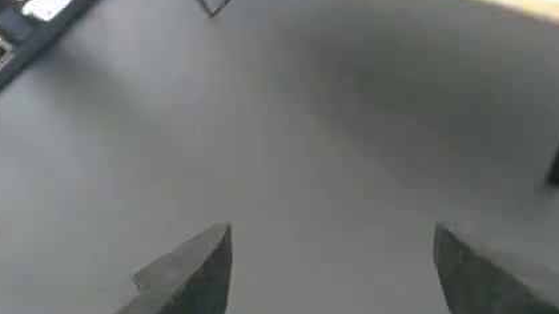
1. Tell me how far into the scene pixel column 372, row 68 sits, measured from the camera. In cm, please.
Around 38cm.
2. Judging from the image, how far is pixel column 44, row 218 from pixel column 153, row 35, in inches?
Around 10in.
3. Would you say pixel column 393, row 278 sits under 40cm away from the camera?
Yes.
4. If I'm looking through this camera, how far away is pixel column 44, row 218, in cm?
Around 44cm.
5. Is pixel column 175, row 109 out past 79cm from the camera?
No.
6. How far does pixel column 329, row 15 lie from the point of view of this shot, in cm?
Around 43cm.
